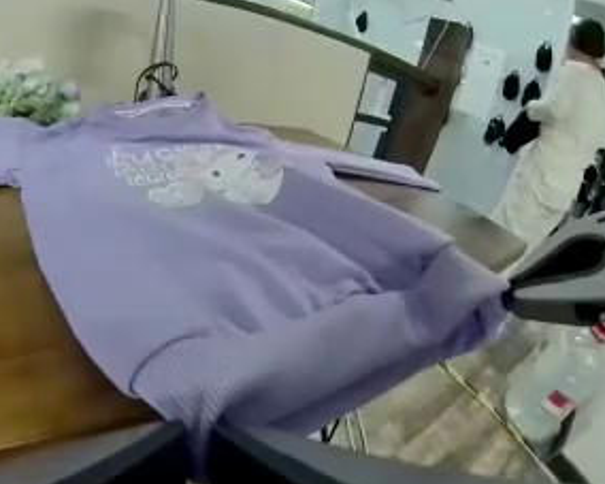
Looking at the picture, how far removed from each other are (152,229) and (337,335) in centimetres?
13.1

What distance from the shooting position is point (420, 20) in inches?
124.06

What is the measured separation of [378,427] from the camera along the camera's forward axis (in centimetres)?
101.4

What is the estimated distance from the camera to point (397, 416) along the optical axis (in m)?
1.083

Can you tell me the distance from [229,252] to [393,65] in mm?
1162

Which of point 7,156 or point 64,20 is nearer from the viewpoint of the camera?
point 7,156

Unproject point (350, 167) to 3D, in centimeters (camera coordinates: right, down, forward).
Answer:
(7.9, -11.9, 53.7)

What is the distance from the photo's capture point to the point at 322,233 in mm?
259

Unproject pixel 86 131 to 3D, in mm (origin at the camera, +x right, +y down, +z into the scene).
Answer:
(-282, -161, 360)

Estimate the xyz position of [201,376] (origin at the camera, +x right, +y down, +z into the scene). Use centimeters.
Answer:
(-3.6, 5.1, 11.0)

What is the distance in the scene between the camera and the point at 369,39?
357.8 cm

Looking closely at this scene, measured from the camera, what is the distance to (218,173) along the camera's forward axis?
0.351 m

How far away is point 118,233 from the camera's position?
0.174m

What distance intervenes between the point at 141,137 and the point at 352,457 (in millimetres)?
451

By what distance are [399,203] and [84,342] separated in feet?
1.478

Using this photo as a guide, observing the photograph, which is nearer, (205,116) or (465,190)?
(205,116)

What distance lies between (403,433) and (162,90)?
1.198 m

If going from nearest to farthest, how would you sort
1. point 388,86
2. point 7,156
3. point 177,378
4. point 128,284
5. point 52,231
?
1. point 177,378
2. point 128,284
3. point 52,231
4. point 7,156
5. point 388,86

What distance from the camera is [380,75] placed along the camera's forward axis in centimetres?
113.5

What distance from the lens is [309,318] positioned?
0.537 feet

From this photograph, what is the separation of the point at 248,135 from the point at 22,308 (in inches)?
16.99

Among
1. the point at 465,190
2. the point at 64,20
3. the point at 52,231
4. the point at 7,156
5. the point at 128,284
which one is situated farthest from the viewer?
the point at 465,190

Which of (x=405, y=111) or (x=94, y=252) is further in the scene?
(x=405, y=111)
